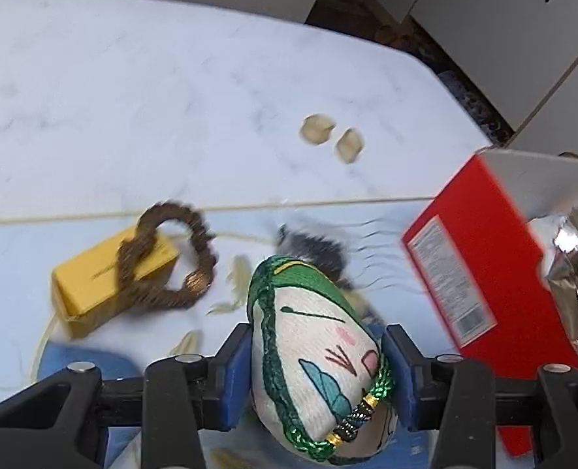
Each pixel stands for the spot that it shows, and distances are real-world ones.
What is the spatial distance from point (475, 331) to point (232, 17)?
0.430 m

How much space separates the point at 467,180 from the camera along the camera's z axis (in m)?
0.340

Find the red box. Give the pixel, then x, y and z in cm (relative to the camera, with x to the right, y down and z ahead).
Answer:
(481, 267), at (13.9, 2.5, 33.5)

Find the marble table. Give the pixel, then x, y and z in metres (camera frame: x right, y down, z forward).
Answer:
(63, 98), at (-0.183, -0.108, 0.354)

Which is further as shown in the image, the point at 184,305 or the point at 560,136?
the point at 560,136

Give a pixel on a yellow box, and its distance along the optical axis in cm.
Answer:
[109, 287], 24.5 cm

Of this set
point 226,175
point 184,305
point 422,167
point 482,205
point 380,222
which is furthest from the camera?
point 422,167

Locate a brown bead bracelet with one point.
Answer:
(168, 264)

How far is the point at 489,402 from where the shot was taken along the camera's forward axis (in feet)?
0.264

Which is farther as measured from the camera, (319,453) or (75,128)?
(75,128)

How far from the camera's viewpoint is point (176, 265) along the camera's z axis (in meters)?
0.284

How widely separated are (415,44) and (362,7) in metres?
0.437

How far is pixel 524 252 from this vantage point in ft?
0.992

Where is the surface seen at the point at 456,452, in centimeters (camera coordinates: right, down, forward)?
(2.5, 3.3, 6.6)

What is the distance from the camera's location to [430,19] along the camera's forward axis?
7.994ft

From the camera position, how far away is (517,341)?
30.9 centimetres

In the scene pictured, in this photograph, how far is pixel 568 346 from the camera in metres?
0.272

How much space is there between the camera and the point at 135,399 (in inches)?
3.54

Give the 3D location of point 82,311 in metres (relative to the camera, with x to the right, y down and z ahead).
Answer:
(-0.105, 0.039, 0.231)

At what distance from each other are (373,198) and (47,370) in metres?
0.303

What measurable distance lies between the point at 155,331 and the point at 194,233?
6.3 cm
